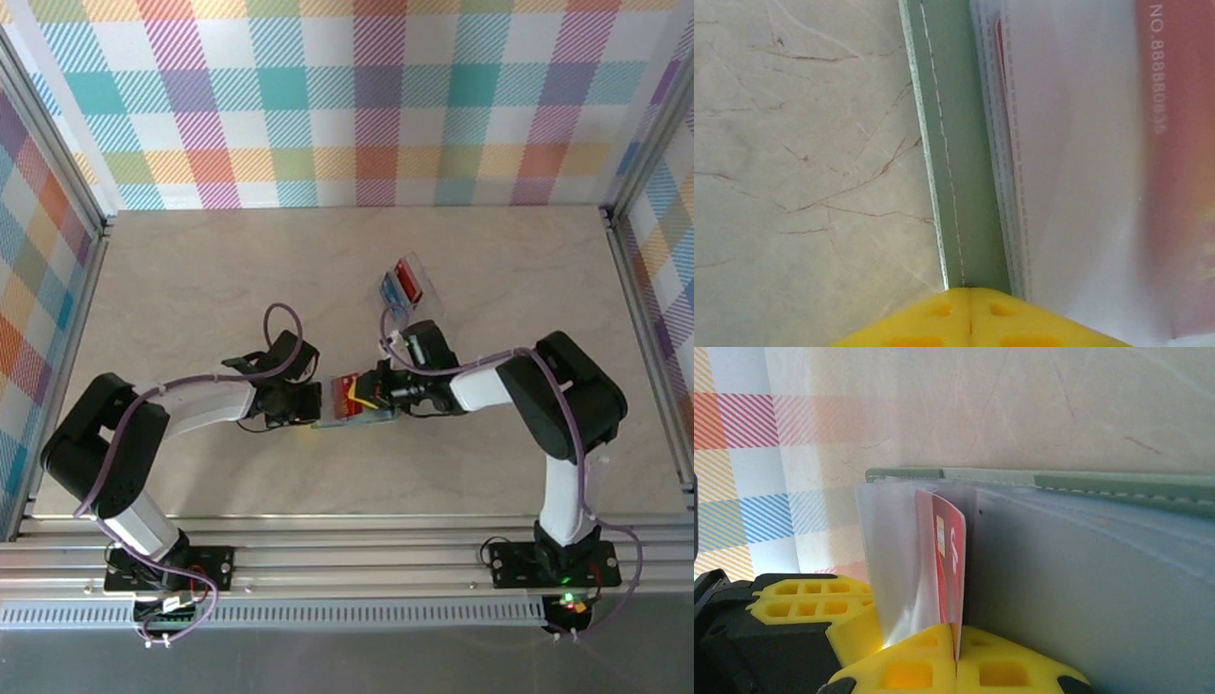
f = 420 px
Q: How far do you have to raise or lower the gripper, in its own frame, to point straight at the grey-green card holder at pixel (x=953, y=107)?
A: 4.3 cm up
Q: The grey-green card holder at pixel (x=953, y=107): how far in front of the fingers, along the direction the hand points?
A: 1.2 cm
